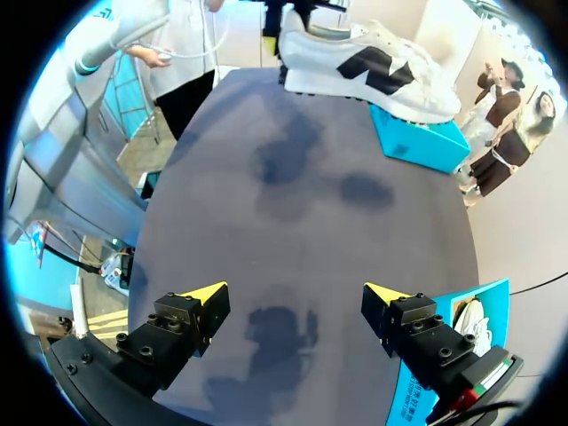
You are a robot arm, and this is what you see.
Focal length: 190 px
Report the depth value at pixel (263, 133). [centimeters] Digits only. 49.4
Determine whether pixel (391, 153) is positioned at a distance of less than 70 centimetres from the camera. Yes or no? yes
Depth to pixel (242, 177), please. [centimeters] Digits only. 42.9
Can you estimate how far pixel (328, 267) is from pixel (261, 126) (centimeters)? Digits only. 43.5
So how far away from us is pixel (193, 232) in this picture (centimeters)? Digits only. 36.6
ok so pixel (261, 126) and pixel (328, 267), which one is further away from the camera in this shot pixel (261, 126)
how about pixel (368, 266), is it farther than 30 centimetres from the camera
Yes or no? yes
